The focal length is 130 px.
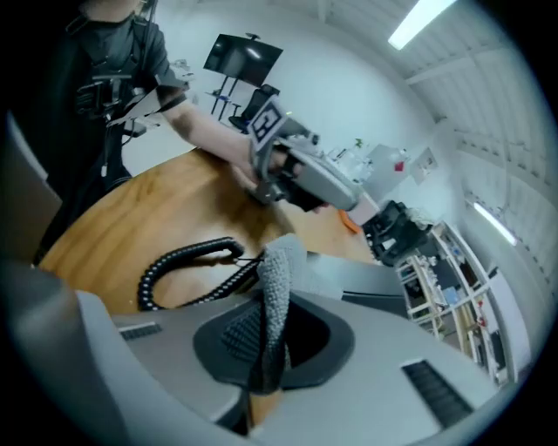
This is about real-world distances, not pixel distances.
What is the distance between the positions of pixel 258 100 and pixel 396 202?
10.323ft

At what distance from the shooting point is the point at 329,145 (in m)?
2.038

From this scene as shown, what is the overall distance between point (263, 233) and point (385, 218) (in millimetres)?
2686

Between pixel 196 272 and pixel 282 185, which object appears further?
pixel 282 185

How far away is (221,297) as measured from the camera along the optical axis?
110 mm

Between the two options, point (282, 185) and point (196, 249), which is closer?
point (196, 249)

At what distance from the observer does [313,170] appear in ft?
0.489

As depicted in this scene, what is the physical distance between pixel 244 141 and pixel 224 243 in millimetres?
185

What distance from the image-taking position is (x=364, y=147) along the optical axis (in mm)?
1538

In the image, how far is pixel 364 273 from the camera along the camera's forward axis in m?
0.148

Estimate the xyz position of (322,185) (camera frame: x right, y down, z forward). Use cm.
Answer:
(5.3, -4.3, 15.1)

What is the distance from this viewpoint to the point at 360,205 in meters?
0.406

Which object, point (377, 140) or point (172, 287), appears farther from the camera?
point (377, 140)

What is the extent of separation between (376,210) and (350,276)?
0.360 metres

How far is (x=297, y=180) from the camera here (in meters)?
0.164

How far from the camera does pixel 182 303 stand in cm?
9.5

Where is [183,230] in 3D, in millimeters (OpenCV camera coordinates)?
(-112, 10, 135)

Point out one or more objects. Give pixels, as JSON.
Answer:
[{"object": "cloth", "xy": [276, 287]}, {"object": "cord", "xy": [184, 261]}]
